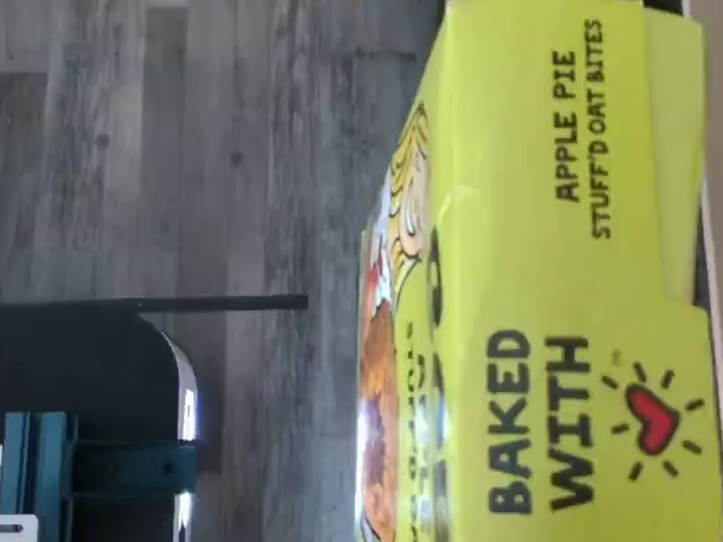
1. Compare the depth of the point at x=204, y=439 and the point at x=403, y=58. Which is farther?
point at x=403, y=58
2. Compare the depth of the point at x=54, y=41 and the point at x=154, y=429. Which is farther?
point at x=54, y=41
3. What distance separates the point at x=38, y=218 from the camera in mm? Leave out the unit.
1057
